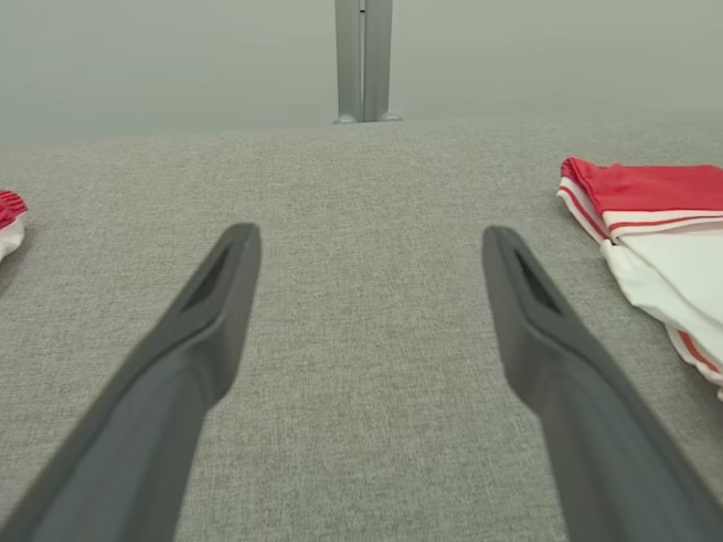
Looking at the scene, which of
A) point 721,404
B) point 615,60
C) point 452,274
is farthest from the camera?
point 615,60

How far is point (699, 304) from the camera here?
0.244 meters

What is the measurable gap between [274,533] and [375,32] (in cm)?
66.4

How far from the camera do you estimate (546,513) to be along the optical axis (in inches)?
7.62

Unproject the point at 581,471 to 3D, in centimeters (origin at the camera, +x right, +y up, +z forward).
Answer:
(2.8, -2.5, 7.1)

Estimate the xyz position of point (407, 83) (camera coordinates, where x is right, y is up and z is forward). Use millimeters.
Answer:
(69, 273, 759)

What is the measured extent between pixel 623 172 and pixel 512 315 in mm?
263

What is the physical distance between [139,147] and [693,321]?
38.4 centimetres

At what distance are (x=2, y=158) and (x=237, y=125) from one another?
1.260 feet

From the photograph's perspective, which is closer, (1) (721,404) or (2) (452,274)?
(1) (721,404)

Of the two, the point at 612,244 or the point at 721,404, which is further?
the point at 612,244

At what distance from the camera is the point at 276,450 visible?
0.210 meters

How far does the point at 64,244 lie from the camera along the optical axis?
30.5cm

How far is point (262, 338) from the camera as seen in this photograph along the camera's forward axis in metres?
0.249

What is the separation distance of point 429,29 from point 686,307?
23.05 inches

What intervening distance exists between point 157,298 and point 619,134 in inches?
14.55

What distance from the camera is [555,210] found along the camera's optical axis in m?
0.326

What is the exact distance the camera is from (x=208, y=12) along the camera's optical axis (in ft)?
2.153

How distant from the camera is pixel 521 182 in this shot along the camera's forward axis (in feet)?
1.158

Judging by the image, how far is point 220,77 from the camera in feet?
2.332

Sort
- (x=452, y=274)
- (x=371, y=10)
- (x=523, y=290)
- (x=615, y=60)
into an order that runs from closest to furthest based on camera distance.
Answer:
(x=523, y=290) < (x=452, y=274) < (x=371, y=10) < (x=615, y=60)

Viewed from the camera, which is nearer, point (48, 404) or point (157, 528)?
point (157, 528)

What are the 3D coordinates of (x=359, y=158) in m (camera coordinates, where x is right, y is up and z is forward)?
(-0.001, 0.082, 0.385)
